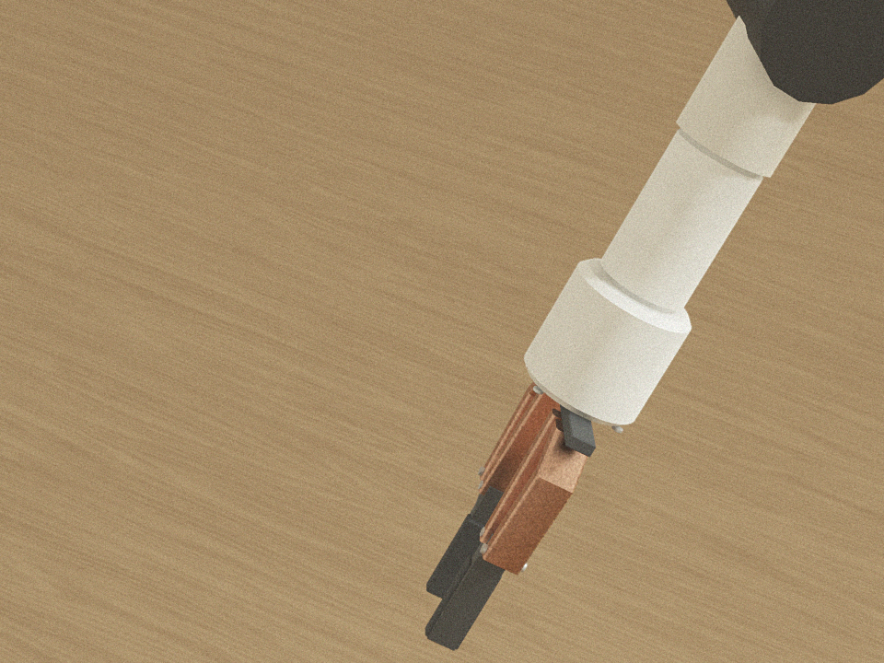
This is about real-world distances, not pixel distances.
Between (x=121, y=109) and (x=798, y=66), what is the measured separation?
10.929ft

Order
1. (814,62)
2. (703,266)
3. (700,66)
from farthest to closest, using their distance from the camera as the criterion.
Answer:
(700,66), (703,266), (814,62)

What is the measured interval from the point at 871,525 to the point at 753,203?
1130mm

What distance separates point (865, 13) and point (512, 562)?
0.275 metres

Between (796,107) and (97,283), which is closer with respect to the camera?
(796,107)

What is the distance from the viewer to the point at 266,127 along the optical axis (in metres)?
3.893

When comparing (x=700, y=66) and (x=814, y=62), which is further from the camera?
(x=700, y=66)

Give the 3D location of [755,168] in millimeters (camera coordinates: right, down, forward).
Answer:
(130, -67, 706)

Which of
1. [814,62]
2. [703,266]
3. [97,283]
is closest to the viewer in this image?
[814,62]

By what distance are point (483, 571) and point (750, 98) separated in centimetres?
24.1

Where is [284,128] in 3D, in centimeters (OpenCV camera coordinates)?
(-35.9, -46.4, 390.2)

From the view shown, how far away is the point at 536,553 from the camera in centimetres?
278.8

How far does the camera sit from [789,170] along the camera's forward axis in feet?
13.378

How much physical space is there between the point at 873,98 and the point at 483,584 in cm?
395.7

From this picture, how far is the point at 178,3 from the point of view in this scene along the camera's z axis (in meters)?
4.394

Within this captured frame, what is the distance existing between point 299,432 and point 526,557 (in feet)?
7.355

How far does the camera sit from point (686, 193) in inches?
28.02

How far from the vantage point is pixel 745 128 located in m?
0.697

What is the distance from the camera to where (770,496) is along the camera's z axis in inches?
118.18

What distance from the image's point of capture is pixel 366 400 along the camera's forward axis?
3.075 m

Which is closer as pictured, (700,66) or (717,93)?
(717,93)

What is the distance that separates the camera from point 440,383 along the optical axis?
3150 millimetres

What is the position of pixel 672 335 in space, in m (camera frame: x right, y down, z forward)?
(0.099, 0.002, 0.731)
